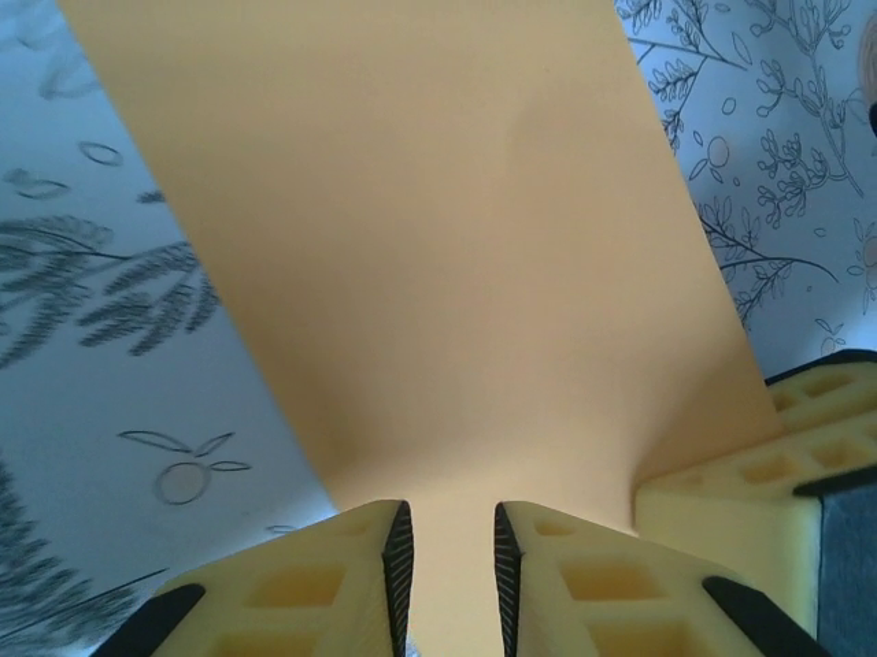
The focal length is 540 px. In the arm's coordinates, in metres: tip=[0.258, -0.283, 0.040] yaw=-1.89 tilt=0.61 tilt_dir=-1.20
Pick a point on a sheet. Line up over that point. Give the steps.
Sheet: pixel (439, 247)
Going straight down, the gripper lands at: (396, 479)
Offset right in the picture ≈ 0.011 m
Offset up in the picture ≈ 0.050 m
Picture right, in the arm's axes = (cos(yaw), sin(yaw)) = (cos(-1.89), sin(-1.89)) = (-0.314, -0.949)
Picture up, in the arm's axes = (-sin(yaw), cos(yaw)) = (0.949, -0.314)
Move = offset right * picture right + offset up * picture up = 0.011 * (-0.314, -0.949) + 0.050 * (0.949, -0.314) = (0.044, -0.026) m
Target = tip + move = (0.258, -0.283) + (0.044, -0.026) = (0.302, -0.309) m
Length of the move = sqrt(0.044^2 + (-0.026)^2) = 0.051 m
Lined up to begin with (within 0.02 m)? 0.051 >= 0.02, so no
